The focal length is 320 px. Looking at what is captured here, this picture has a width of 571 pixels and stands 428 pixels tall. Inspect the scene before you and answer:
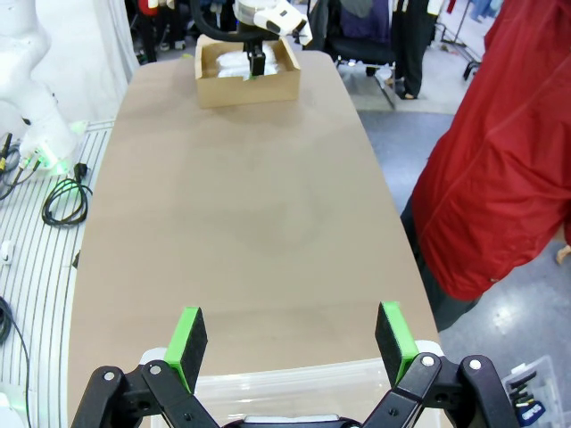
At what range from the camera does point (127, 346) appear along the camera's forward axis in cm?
43.0

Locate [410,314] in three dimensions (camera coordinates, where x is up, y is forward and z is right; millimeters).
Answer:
(-150, 483, 200)

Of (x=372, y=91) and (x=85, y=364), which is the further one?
(x=372, y=91)

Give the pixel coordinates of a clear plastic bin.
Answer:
(294, 391)

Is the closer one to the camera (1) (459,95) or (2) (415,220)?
(2) (415,220)

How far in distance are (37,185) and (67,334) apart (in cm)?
48.3

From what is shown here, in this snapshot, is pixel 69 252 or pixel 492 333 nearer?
pixel 69 252

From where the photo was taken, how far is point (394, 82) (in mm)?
2276

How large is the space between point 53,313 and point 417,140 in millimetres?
2213

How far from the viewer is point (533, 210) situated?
0.445 meters

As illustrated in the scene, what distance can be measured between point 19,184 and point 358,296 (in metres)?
0.925

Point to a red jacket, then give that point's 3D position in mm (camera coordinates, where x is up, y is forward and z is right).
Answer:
(500, 161), at (98, 451, 354)

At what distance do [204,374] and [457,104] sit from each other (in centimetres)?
281.3

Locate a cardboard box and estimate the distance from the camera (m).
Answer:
(248,86), 0.711 m

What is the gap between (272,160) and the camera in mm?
650

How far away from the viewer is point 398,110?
7.411ft

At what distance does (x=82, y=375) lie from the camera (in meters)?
0.393

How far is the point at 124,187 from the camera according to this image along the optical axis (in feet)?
1.959

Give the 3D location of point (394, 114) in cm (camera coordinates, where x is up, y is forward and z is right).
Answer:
(78.4, 221.9, 79.9)

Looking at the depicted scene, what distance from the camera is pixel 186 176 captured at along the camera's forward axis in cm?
61.8
